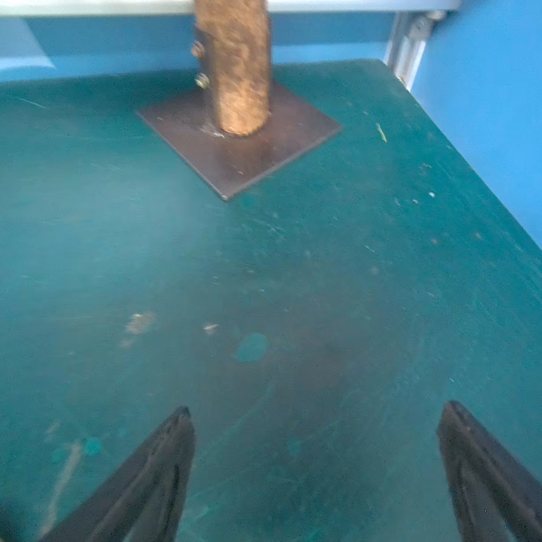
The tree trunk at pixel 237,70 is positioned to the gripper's left.
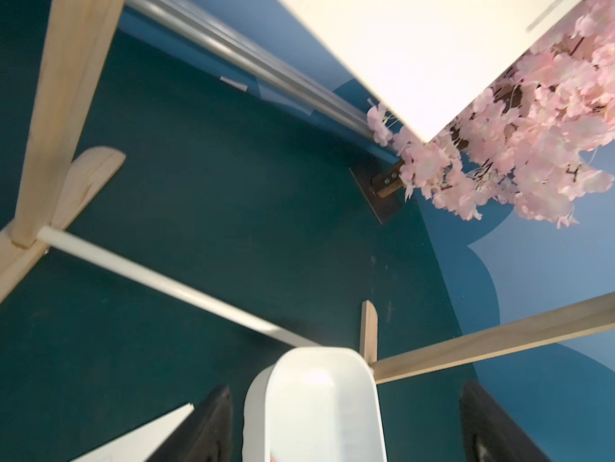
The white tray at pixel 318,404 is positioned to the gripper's left.
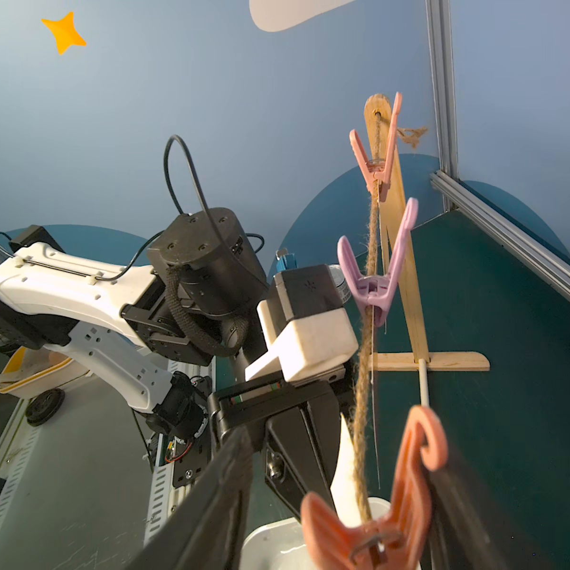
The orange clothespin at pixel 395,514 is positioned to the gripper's right.
